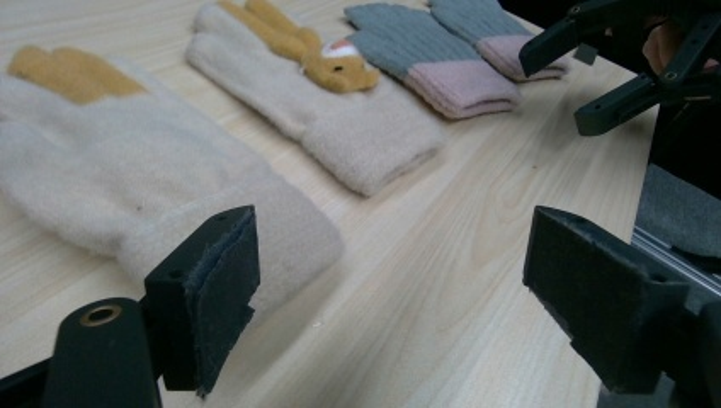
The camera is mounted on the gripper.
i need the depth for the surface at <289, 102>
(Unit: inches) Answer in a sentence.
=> The range from the camera to the surface at <289, 102> is 8.7 inches.
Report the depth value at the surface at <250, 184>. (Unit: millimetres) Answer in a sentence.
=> The surface at <250, 184> is at a depth of 160 millimetres.
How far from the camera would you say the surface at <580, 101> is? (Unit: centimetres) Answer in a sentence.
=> Measured from the camera, the surface at <580, 101> is 32.1 centimetres away.
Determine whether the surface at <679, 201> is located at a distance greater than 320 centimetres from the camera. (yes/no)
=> no
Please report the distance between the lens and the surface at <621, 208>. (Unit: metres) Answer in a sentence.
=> The surface at <621, 208> lies at roughly 0.236 metres from the camera.
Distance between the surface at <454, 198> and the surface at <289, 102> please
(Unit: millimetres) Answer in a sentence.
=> A string stretched from the surface at <454, 198> to the surface at <289, 102> would measure 112 millimetres.
